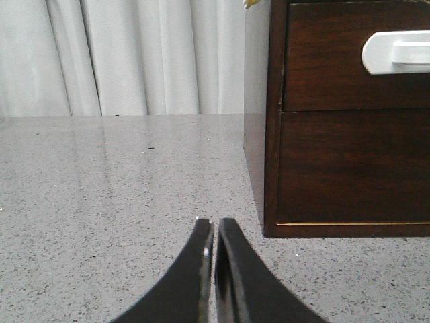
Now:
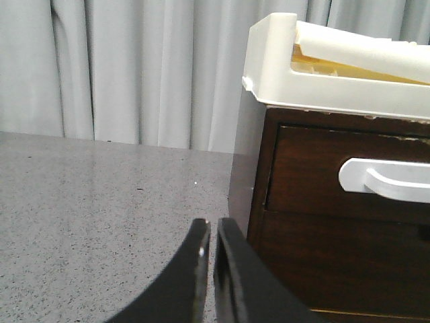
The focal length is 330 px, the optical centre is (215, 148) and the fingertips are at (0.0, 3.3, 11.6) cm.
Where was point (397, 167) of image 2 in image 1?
[429, 35]
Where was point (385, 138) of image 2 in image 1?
[411, 3]
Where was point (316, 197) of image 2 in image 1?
[339, 88]
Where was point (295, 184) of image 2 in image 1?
[313, 74]
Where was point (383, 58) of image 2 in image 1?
out of view
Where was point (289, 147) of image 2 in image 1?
[302, 30]
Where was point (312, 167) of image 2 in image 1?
[331, 51]
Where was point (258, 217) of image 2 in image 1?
[275, 121]
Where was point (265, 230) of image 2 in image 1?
[285, 135]
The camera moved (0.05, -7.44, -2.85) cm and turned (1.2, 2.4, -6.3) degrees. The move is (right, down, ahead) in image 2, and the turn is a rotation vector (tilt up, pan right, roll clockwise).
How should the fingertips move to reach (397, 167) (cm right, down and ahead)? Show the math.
Same point in image 1: (429, 35)
Lens distortion: small
With the camera's turn undone = (429, 35) rotated by (-1.2, -2.4, 6.3) degrees = (419, 68)
Disparity in y = 68 - 167 = -99 px
Pixels from centre = 68 - 148 = -80 px
Depth = (focal length * move down - pixels from centre * move ahead) / disparity = (330 * (-7.44) - (-80) * (-2.85)) / (-99) = (-2455.2 - 228) / (-99) = -2683.2 / (-99) = 27.1 cm
Right of the camera: about 14.7 cm
Down from the camera: about 1.6 cm
From the fingertips = (right, down, depth) - fingertips = (14.7, 1.6, 27.1) - (0.0, 3.3, 11.6) = (14.7, -1.7, 15.5) cm
Would closing now pinch that exact spot? no
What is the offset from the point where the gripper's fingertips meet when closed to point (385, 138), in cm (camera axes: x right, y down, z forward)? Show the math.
Same point in image 1: (411, 3)
Lens distortion: small
With the camera's turn undone = (411, 3) rotated by (-1.2, -2.4, 6.3) degrees = (405, 35)
Disparity in y = 35 - 138 = -103 px
Pixels from centre = 35 - 148 = -113 px
Depth = (focal length * move down - pixels from centre * move ahead) / disparity = (330 * (-7.44) - (-113) * (-2.85)) / (-103) = (-2455.2 - 322.05) / (-103) = -2777.25 / (-103) = 27.0 cm
Right of the camera: about 13.7 cm
Down from the camera: about -0.8 cm
From the fingertips = (right, down, depth) - fingertips = (13.7, -0.8, 27.0) - (0.0, 3.3, 11.6) = (13.7, -4.1, 15.4) cm
Would closing now pinch that exact spot? no
